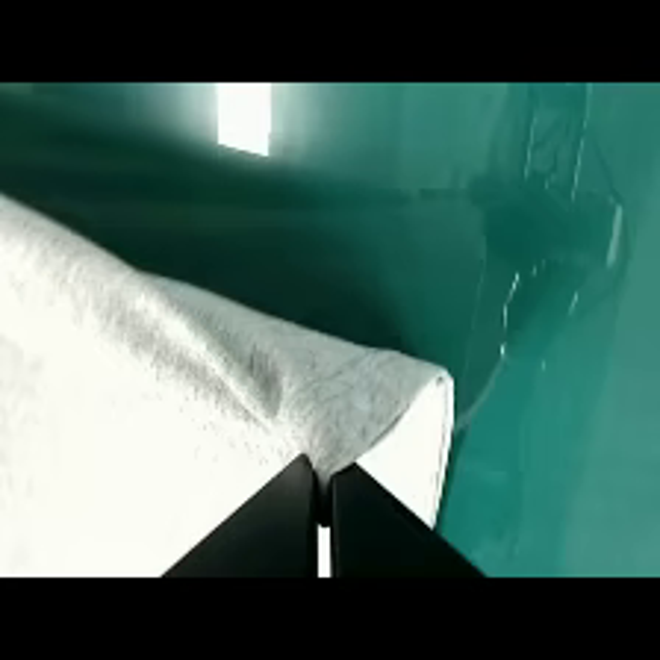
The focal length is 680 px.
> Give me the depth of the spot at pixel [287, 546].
The depth is 0.113 metres.
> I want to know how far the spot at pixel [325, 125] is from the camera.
It's about 0.256 metres away.
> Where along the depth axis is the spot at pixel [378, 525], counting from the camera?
Somewhere near 0.123 metres.
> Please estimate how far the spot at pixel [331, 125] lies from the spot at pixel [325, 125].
About 0.002 metres apart.
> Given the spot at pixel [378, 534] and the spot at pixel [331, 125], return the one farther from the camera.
The spot at pixel [331, 125], it's more distant.
